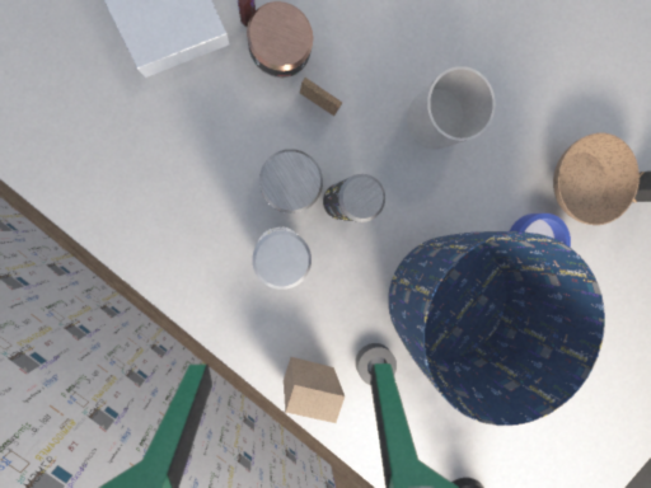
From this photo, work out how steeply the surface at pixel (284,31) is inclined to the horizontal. around 0°
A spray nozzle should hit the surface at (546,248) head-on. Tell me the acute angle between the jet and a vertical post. around 88°
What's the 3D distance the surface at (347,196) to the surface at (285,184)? around 5 in
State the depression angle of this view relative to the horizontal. around 80°
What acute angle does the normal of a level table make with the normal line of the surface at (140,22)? around 0°
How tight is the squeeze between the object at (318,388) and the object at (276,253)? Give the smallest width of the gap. around 5 in
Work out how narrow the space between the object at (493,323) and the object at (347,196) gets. around 4 in
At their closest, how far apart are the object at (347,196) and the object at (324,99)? around 4 in
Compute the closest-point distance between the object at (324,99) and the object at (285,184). around 3 in
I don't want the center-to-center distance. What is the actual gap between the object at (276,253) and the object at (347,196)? around 2 in
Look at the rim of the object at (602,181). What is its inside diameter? around 5 in
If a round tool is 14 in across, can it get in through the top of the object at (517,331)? no
